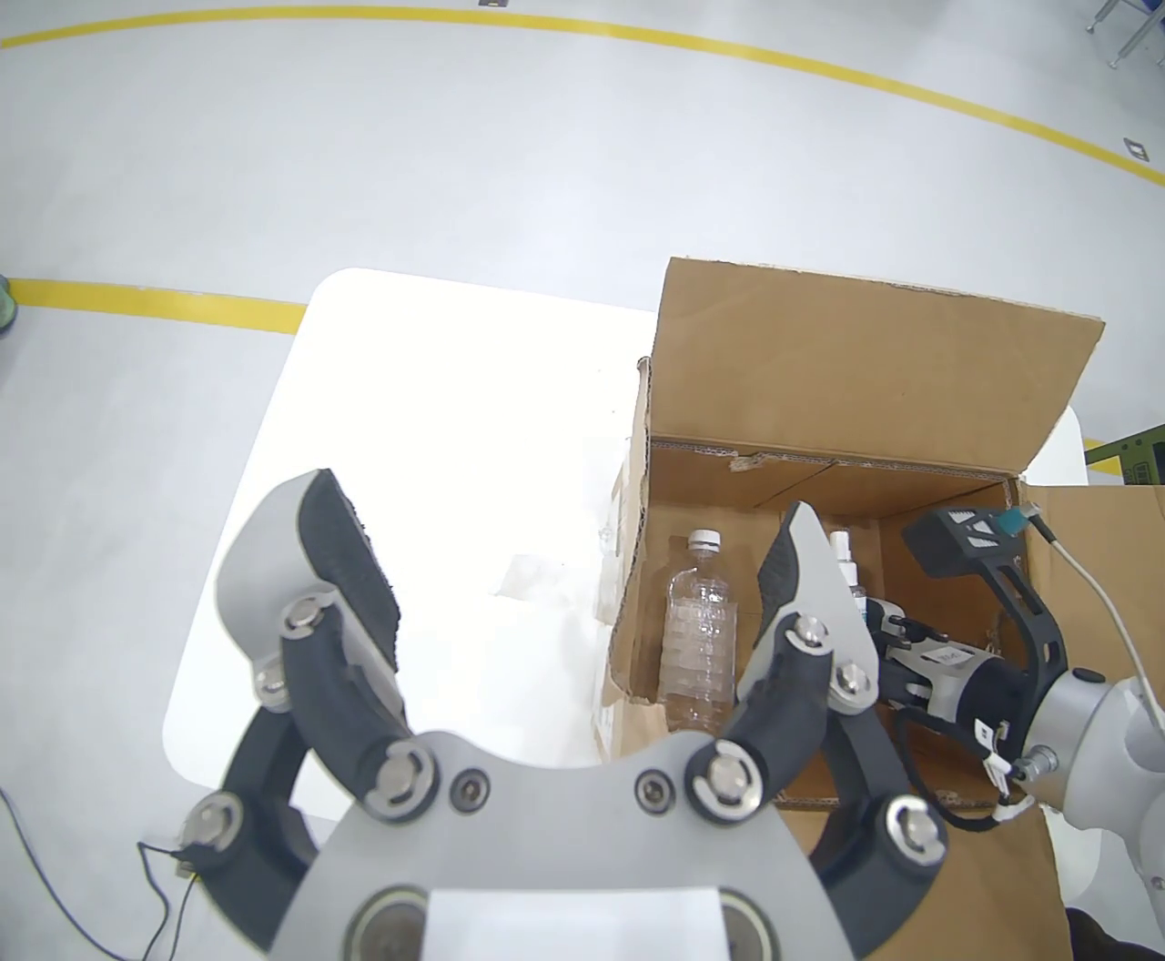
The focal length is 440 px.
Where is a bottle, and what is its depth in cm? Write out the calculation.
Location: (697, 665)
Opposite edges: (664, 629), (735, 633)
Span in the image = √((735 - 664)² + (633 - 629)²) = 71 px
Physical span ≈ 6.3 cm
Depth = focal length × physical span / span in the image = 440 × 6.3 / 71 = 39.0 cm
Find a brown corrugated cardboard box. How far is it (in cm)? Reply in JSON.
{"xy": [871, 401], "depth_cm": 29.4}
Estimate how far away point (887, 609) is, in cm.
33.9
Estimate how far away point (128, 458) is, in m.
1.08
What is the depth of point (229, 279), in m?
1.23
